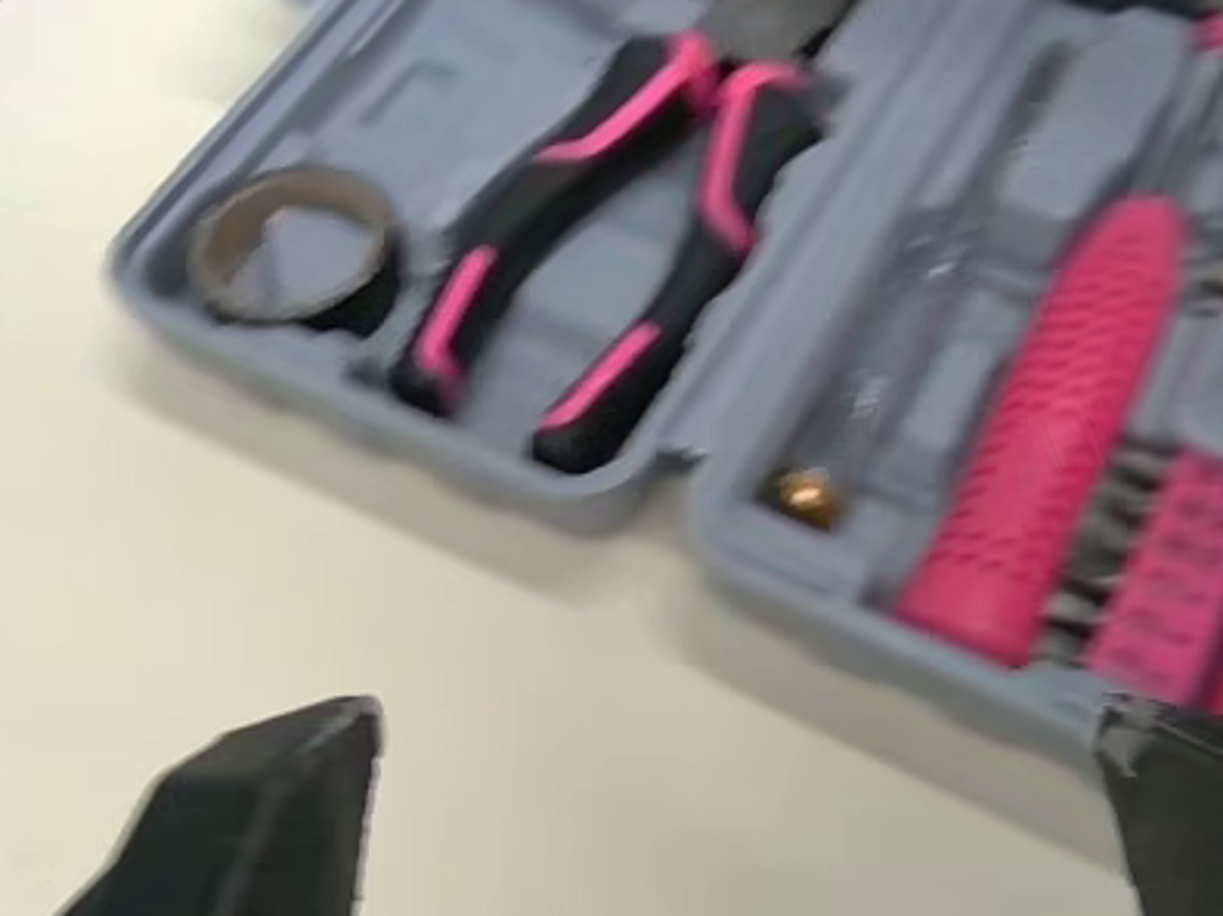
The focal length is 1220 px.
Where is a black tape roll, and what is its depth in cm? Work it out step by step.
Pixel: (230, 230)
Opposite edges: (193, 236), (402, 257)
Apparent span = √((402 - 193)² + (257 - 236)²) = 210 px
Physical span ≈ 4.1 cm
Depth = focal length × physical span / apparent span = 1220 × 4.1 / 210 = 23.8 cm
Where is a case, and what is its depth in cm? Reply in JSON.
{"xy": [450, 44], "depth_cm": 26.3}
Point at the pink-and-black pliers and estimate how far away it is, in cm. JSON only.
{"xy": [732, 72], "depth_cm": 25.3}
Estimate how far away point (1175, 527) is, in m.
0.198
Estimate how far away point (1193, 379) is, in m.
0.207
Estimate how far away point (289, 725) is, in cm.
9.2
